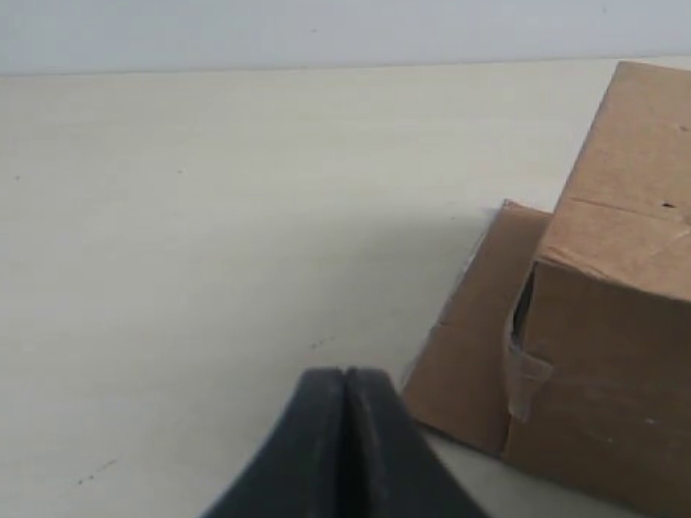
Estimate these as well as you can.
- i need the depth for pixel column 301, row 88
I need it in centimetres.
- 63.3cm.
- If I'm looking through this camera, how far away is the box at column 678, row 350 (centimetres)?
- 26.1cm.
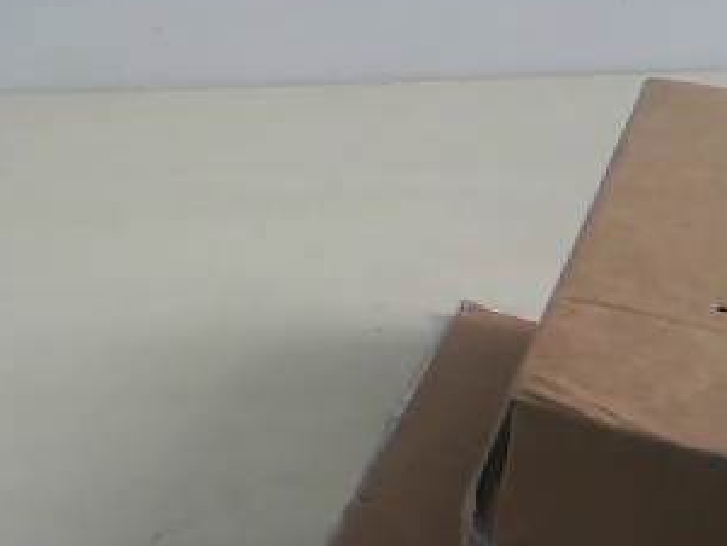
- i need the depth for pixel column 641, row 59
I need it in centimetres.
- 70.1cm.
- If I'm looking through this camera, how far away is pixel column 8, row 237 (centimetres)?
- 52.6cm.
